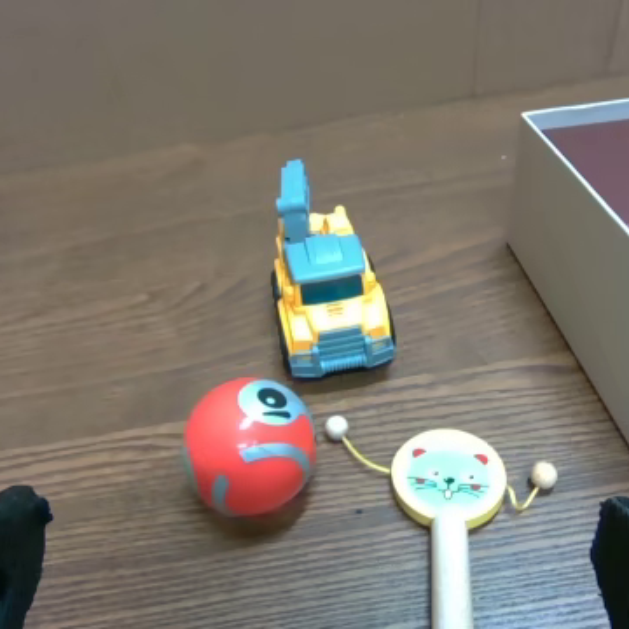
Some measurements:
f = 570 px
**With the yellow toy truck located at [327, 301] as the goal, is the required motion of the cat-face rattle drum located at [449, 490] to the left or to the right in the image?**
left

**Pick the red ball located at [250, 448] as your reference: is the cat-face rattle drum located at [449, 490] to the left or to the right in the frame?**
right

**In the picture, does the path from the red ball located at [250, 448] to the yellow toy truck located at [327, 301] go down or up?**
up

